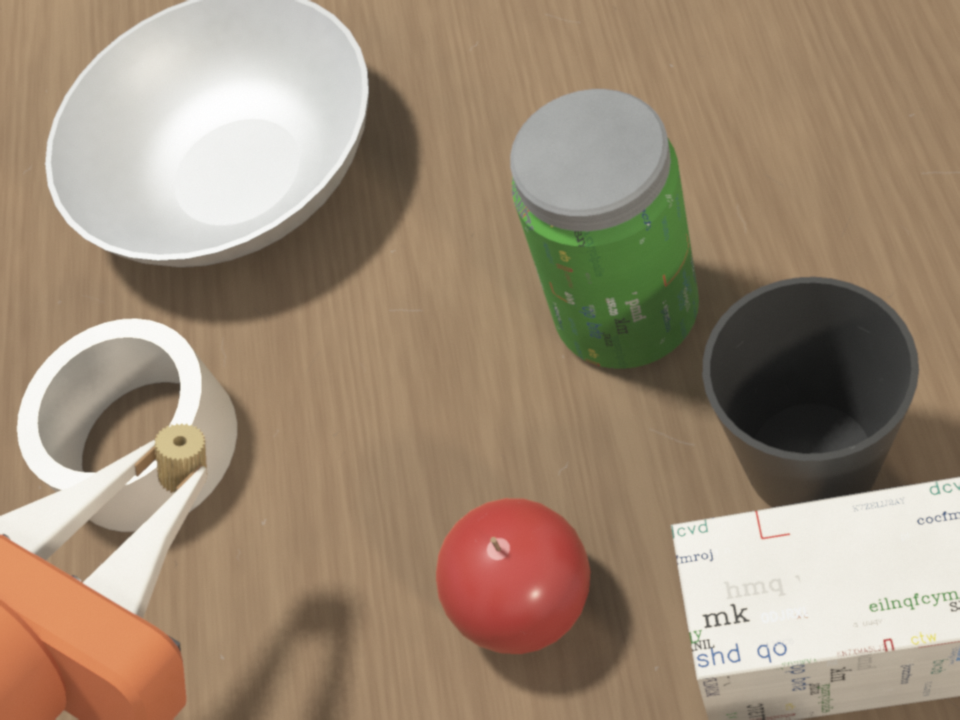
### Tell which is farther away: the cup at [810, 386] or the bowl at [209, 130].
The bowl

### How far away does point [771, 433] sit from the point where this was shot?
64.1 cm

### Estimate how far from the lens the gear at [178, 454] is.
56.5 cm

